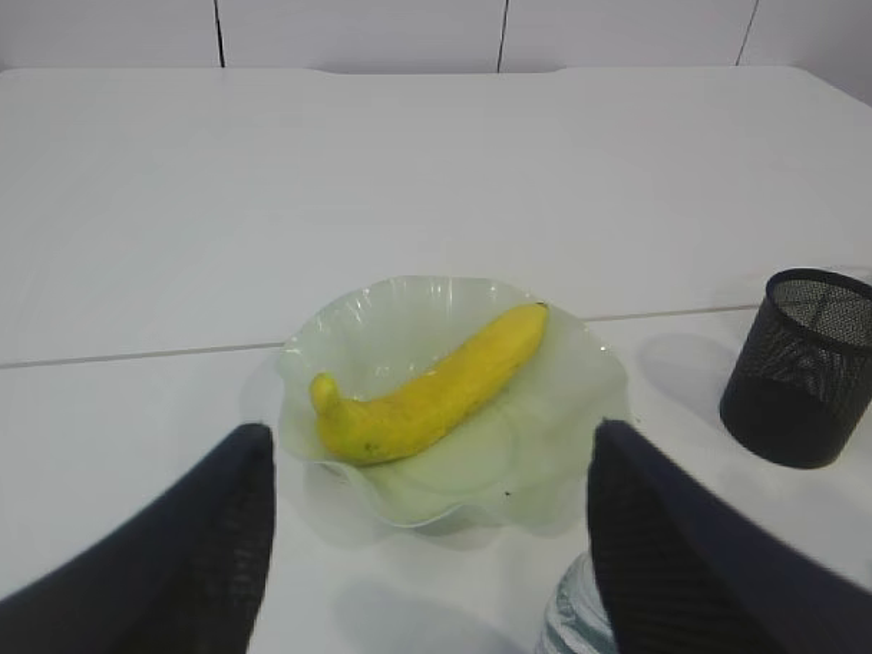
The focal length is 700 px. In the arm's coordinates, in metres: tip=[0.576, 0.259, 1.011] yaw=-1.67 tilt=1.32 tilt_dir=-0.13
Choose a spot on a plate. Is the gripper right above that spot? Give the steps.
Plate: pixel (561, 395)
Going straight down, the gripper lands: below the picture
Error right in the picture ~ 0.115 m
Error up in the picture ~ 0.265 m
Picture right, in the arm's axes = (cos(yaw), sin(yaw)) = (cos(-1.67), sin(-1.67)) = (-0.099, -0.995)
Picture up, in the arm's axes = (-sin(yaw), cos(yaw)) = (0.995, -0.099)
Move = error right * picture right + error up * picture up = 0.115 * (-0.099, -0.995) + 0.265 * (0.995, -0.099) = (0.252, -0.141) m
New position = tip + move = (0.576, 0.259) + (0.252, -0.141) = (0.828, 0.118) m
Length of the move = sqrt(0.252**2 + (-0.141)**2) = 0.289 m
Lined up (within 0.02 m)? 0.289 >= 0.02, so no
